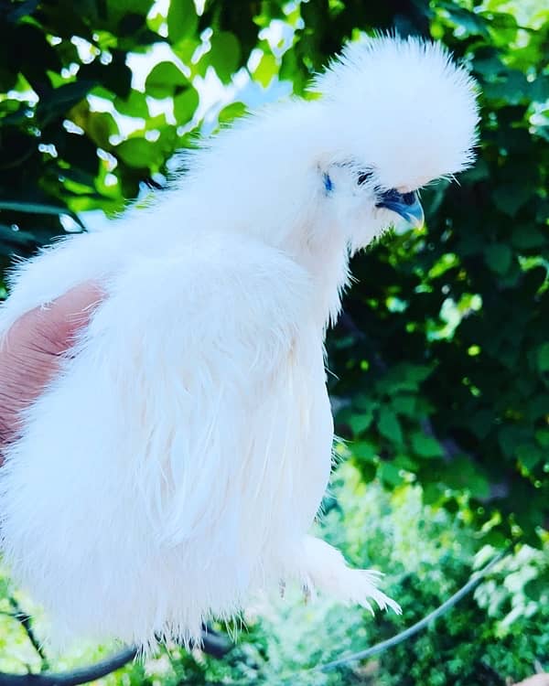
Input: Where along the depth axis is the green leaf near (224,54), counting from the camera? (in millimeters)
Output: 897
